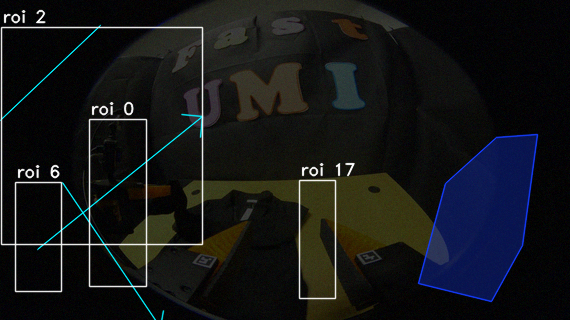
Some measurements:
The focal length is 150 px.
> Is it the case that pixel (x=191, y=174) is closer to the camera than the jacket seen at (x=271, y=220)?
No.
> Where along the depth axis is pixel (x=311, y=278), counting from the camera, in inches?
9.3 inches.
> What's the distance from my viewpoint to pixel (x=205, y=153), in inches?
30.8 inches.
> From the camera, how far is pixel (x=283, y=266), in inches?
10.9 inches.
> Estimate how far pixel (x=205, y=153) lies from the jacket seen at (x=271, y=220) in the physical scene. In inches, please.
24.7 inches.
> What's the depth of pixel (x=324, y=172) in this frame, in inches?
28.3 inches.
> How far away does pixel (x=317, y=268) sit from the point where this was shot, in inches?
10.2 inches.
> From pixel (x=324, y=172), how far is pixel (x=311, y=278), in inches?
22.5 inches.
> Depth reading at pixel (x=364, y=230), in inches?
13.5 inches.
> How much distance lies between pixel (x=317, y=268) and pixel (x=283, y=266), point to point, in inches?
3.1 inches.
